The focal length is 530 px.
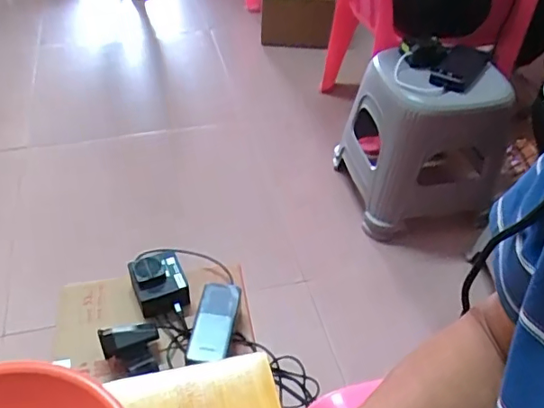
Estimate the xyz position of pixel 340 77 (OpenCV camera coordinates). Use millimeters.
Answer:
(224, -417, 1770)

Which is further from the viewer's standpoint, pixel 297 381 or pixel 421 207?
pixel 421 207

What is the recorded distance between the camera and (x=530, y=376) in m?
0.286

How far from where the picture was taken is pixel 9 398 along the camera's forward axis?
0.376m

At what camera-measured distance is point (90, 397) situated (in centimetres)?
37.4

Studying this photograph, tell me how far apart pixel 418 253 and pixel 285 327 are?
13.89 inches

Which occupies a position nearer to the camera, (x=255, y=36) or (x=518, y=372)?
(x=518, y=372)

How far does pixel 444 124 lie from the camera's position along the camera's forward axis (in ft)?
3.644

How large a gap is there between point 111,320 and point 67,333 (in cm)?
6.3

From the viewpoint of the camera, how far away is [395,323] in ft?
3.607

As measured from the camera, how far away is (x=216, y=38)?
80.02 inches

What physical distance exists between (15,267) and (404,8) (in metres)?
1.329

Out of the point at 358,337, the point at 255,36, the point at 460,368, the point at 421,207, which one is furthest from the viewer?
the point at 255,36

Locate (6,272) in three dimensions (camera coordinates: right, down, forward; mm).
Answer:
(-794, 205, 1576)

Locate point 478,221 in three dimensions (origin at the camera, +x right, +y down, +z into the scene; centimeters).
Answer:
(48.4, 4.0, 126.6)

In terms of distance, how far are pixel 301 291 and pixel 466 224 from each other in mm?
449

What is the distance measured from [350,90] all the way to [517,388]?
1.634 m

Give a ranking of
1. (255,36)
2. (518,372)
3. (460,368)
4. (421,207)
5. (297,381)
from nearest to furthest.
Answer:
1. (518,372)
2. (460,368)
3. (297,381)
4. (421,207)
5. (255,36)

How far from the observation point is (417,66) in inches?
44.96

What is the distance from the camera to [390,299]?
1.118 meters

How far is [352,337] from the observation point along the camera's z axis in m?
1.080

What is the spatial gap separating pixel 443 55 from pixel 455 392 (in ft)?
3.165

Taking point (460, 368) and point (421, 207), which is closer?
point (460, 368)
